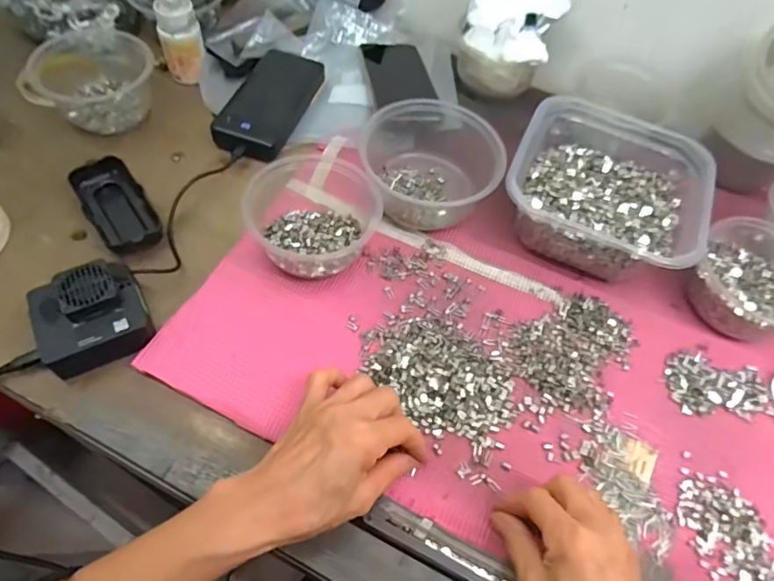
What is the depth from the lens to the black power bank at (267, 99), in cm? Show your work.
Edge pixels: (292, 54), (231, 152)
True size across the line of sight ≈ 12.9 cm
Size in the image = √((292 - 231)² + (152 - 54)²) = 115 px
Focal length ≈ 520 px
Depth = focal length · true size / size in the image = 520 · 12.9 / 115 = 58.3 cm
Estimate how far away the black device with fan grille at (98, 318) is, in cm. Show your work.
Edge pixels: (34, 339), (143, 296)
True size across the line of sight ≈ 9.4 cm
Size in the image = √((143 - 34)² + (339 - 296)²) = 117 px
Depth = focal length · true size / size in the image = 520 · 9.4 / 117 = 41.8 cm
